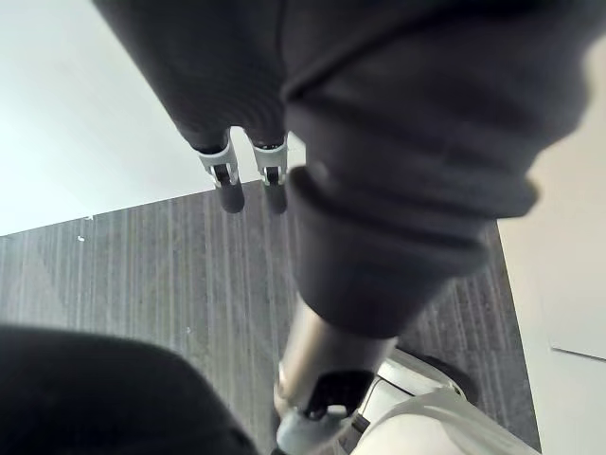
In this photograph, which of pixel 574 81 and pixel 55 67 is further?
pixel 55 67

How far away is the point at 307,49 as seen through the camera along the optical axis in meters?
0.05

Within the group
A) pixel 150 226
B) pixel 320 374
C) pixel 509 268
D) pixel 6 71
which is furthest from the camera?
pixel 150 226

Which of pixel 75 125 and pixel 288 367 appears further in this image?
pixel 75 125

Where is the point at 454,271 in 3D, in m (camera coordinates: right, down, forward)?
(0.036, 0.009, 0.073)

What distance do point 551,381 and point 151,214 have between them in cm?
82.5

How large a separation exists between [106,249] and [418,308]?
0.81m

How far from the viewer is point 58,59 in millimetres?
292

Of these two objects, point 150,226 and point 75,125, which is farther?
point 150,226

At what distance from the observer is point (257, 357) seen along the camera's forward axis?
1.947 ft

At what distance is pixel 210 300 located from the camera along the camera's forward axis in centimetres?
63.0

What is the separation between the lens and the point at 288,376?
0.09 metres

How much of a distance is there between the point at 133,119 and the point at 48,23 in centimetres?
15.8

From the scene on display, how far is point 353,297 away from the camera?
66 mm

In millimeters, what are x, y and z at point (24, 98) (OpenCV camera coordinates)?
(-345, -166, 339)

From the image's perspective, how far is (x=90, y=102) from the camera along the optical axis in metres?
0.36

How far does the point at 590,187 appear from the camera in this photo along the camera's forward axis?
0.30 metres

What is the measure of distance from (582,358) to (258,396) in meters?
0.52

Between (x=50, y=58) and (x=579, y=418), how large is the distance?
74.6 cm

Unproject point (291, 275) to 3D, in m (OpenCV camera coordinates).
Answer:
(-0.043, 0.081, 0.602)

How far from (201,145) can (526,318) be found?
1.893ft

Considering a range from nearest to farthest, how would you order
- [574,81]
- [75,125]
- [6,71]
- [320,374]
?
[574,81], [320,374], [6,71], [75,125]

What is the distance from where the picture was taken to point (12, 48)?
274mm
